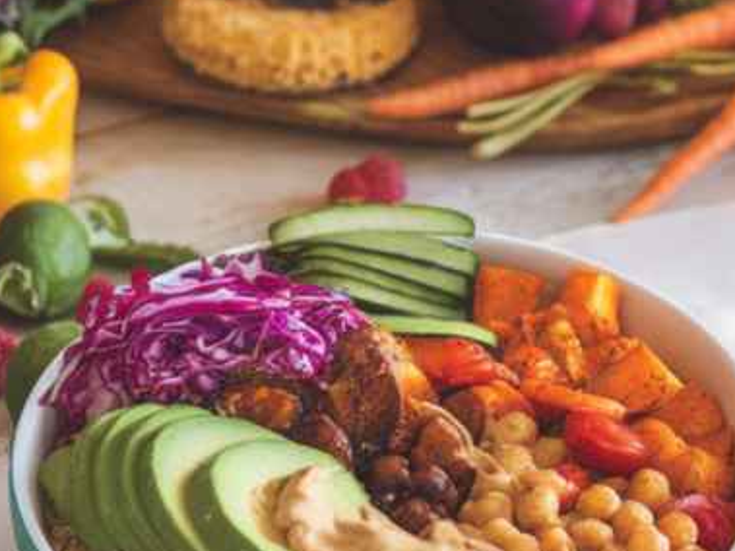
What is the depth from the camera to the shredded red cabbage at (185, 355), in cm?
106.1
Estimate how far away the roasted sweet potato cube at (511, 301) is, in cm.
110.0
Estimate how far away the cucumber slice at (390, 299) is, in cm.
109.3
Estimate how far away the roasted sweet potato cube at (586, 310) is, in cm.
108.7
